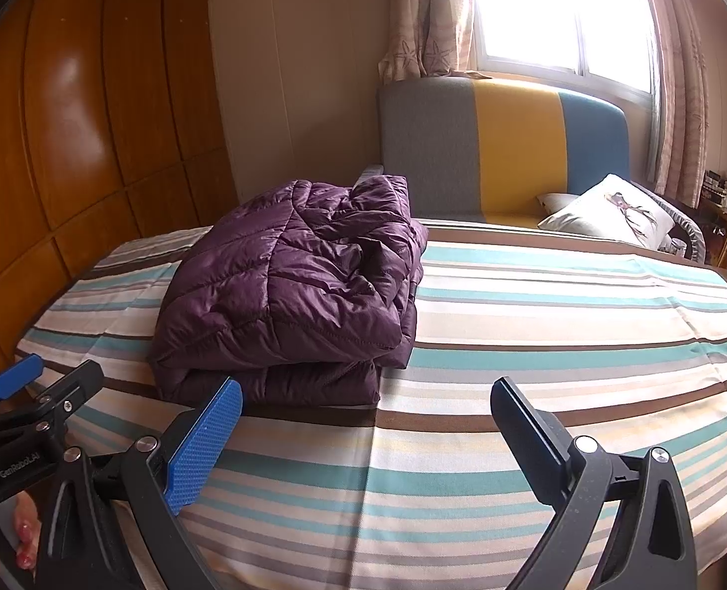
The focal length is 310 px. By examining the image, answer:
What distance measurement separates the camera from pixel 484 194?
3.414ft

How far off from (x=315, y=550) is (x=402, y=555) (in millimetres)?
54

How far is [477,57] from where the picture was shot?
103.1 centimetres

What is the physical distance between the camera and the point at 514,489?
0.523 ft

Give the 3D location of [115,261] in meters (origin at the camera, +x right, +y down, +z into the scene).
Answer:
(-0.683, -0.092, 0.641)

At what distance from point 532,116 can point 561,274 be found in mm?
902

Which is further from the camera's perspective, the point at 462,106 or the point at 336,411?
the point at 462,106

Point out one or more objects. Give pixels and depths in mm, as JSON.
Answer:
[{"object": "jacket", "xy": [292, 291], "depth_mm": 224}]

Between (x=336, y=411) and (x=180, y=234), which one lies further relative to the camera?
(x=180, y=234)

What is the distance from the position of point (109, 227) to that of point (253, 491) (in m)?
1.161

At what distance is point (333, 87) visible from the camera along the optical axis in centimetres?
121.9

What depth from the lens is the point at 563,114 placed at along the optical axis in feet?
2.796

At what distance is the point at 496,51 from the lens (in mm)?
1004

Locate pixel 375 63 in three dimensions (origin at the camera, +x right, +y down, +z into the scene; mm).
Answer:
(52, -1051, 1109)

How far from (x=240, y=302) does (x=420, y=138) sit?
1.029 m

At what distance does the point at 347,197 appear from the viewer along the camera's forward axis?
0.349 m

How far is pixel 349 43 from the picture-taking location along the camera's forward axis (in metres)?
1.064

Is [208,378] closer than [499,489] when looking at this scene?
No
